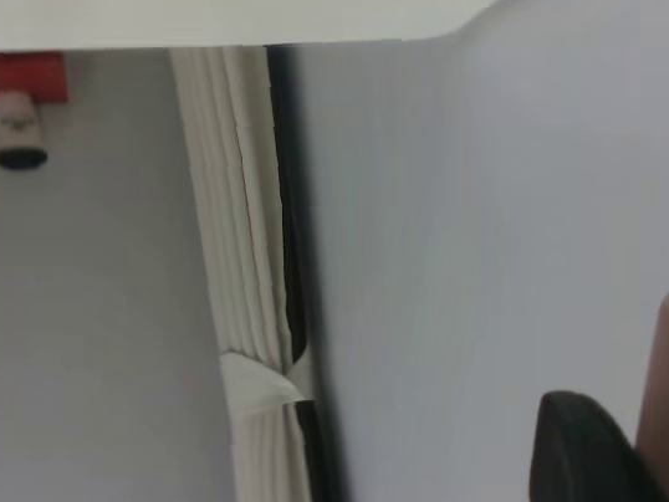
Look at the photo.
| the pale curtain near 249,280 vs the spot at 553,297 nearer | The spot at 553,297. |
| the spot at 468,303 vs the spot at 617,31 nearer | The spot at 617,31. |
